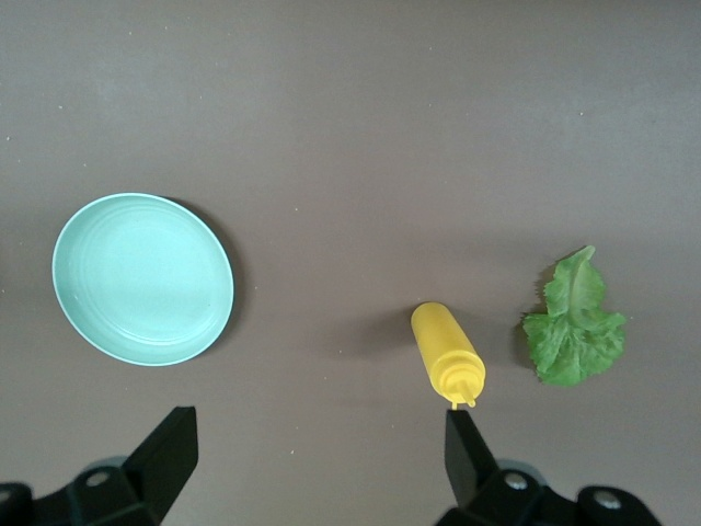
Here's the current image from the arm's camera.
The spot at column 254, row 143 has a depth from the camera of 44.8 cm.
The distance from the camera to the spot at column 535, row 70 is 42.8 cm.
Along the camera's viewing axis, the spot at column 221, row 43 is 42.3 cm out.
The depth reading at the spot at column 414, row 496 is 56.2 cm.
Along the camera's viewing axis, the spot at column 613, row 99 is 43.4 cm out.
